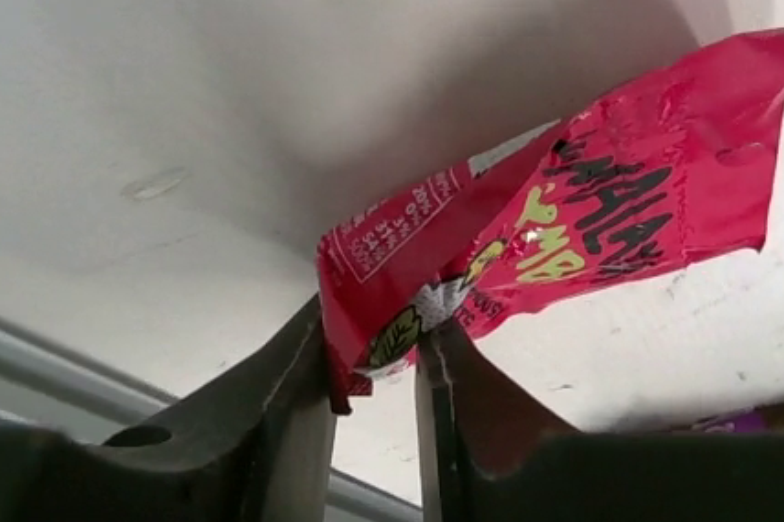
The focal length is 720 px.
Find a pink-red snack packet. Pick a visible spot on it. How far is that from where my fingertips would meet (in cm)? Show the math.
Where the fingertips would meet: pixel (378, 303), depth: about 14.9 cm
Pink-red snack packet: pixel (651, 184), depth: about 12.9 cm
Ahead = object depth - fingertip depth = 12.9 - 14.9 = -2.0 cm
Right of the fingertips: about 5.0 cm
Down from the fingertips: about -2.4 cm
Total distance = sqrt(ahead^2 + right^2 + down^2) = sqrt((-2.0)^2 + 5.0^2 + (-2.4)^2) = 5.9 cm
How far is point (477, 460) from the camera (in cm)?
6.7
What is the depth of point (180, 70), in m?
0.11
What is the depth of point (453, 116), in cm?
12.4
